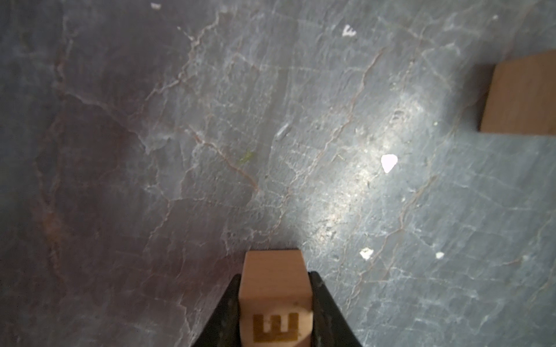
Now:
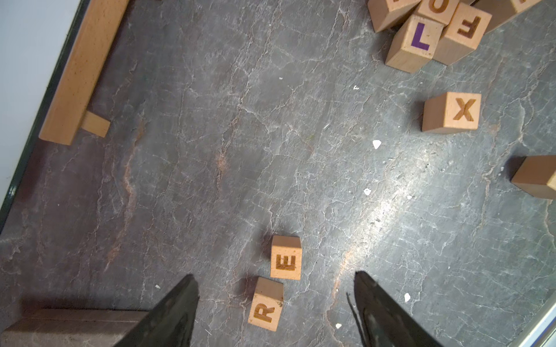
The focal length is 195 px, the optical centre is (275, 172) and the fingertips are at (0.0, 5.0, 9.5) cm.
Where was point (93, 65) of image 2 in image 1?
out of view
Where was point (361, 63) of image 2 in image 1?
out of view
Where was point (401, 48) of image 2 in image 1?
out of view
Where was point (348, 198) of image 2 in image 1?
[331, 267]
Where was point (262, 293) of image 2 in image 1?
out of view
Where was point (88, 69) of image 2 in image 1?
out of view
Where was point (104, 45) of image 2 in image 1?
out of view
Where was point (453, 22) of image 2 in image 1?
out of view
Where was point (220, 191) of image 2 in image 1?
[67, 282]
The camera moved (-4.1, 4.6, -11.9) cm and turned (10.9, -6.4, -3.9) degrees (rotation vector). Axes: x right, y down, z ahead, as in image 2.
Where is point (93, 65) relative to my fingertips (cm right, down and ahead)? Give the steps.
Match in image 1: out of view, so can't triangulate
Depth ≈ 17.3 cm
Right of the camera ≈ -16.2 cm
Down from the camera ≈ -8.9 cm
From the fingertips = (right, down, depth) - fingertips = (-16.2, -8.9, 17.3) - (0.0, 5.0, 9.5) = (-16.2, -13.9, 7.8) cm
Between the fingers? no
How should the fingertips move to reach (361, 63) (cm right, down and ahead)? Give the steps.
Match in image 1: out of view, so can't triangulate
Depth ≈ 20.8 cm
Right of the camera ≈ 9.2 cm
Down from the camera ≈ -10.9 cm
From the fingertips = (right, down, depth) - fingertips = (9.2, -10.9, 20.8) - (0.0, 5.0, 9.5) = (9.2, -15.9, 11.3) cm
Between the fingers? no
